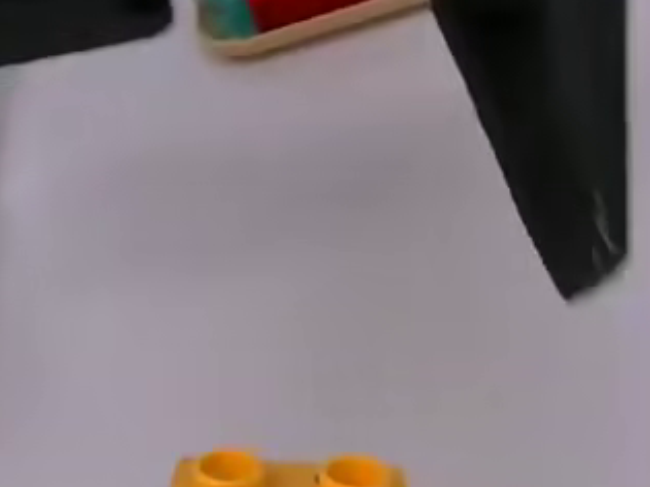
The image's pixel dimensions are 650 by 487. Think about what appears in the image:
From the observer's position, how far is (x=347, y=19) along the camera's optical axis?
17.69 inches

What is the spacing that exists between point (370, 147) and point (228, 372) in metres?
0.131

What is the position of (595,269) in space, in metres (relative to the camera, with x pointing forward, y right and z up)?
(0.103, 0.034, -0.003)

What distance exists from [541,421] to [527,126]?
0.600ft

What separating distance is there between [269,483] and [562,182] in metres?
0.055

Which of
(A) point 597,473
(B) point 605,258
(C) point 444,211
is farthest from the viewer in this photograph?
(C) point 444,211

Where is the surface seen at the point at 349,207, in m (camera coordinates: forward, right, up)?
(0.368, 0.011, 0.016)

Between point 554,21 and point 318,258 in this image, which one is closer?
point 554,21

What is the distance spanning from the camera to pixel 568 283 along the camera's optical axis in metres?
0.110

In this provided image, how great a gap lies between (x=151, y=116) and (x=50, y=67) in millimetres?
105

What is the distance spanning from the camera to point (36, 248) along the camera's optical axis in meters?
0.405

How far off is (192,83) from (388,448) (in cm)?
25.4

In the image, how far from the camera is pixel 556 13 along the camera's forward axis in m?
0.103

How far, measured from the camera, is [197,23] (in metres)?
0.467

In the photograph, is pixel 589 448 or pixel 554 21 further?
pixel 589 448

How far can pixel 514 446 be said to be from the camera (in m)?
0.276

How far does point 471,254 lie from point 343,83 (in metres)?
0.134

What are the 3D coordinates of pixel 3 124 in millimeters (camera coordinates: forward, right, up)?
(484, -193, 71)

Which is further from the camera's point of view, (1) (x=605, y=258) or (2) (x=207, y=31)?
(2) (x=207, y=31)

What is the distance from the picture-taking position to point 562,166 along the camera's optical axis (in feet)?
0.352

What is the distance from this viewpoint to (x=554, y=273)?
0.374ft

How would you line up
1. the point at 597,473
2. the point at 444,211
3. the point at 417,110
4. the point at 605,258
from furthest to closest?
1. the point at 417,110
2. the point at 444,211
3. the point at 597,473
4. the point at 605,258

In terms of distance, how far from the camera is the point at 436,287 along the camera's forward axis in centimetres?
32.8
